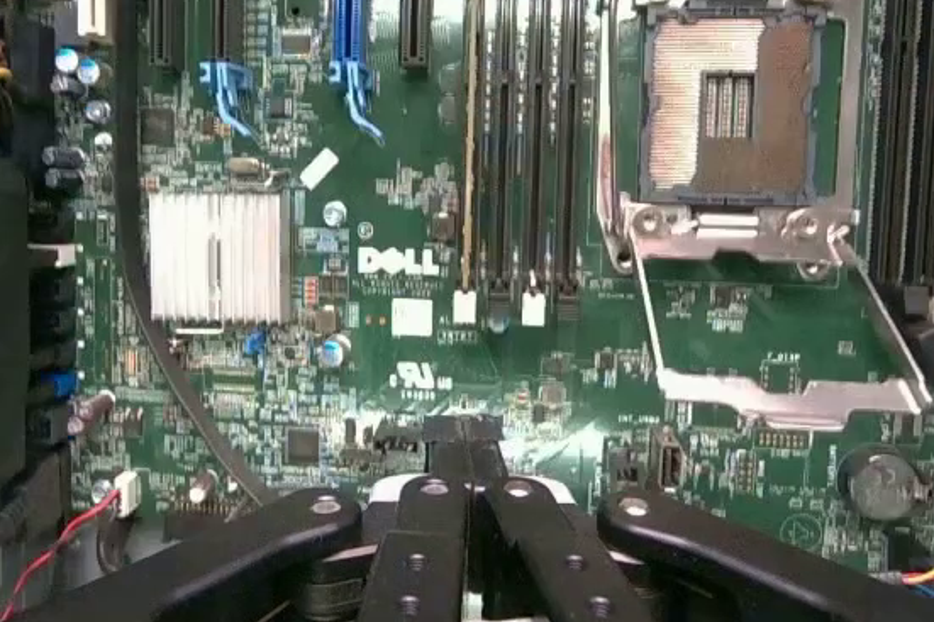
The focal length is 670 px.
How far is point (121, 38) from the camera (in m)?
0.21
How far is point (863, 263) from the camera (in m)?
0.20
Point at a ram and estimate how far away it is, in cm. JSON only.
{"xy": [477, 63], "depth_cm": 20.8}
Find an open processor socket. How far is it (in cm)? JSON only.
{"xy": [726, 107], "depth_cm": 20.2}
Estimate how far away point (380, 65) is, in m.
0.21
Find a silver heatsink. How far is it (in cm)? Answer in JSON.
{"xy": [219, 258], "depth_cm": 21.5}
